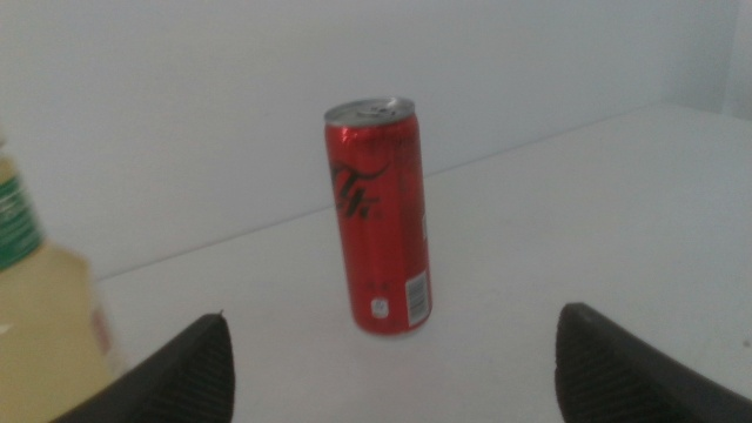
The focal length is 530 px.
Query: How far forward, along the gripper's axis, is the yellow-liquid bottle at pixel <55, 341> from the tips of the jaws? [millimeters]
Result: 64 millimeters
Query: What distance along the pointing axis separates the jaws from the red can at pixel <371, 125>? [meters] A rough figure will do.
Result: 0.16 meters
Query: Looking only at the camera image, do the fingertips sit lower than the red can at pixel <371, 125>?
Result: yes
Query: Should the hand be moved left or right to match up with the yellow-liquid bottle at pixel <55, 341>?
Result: left
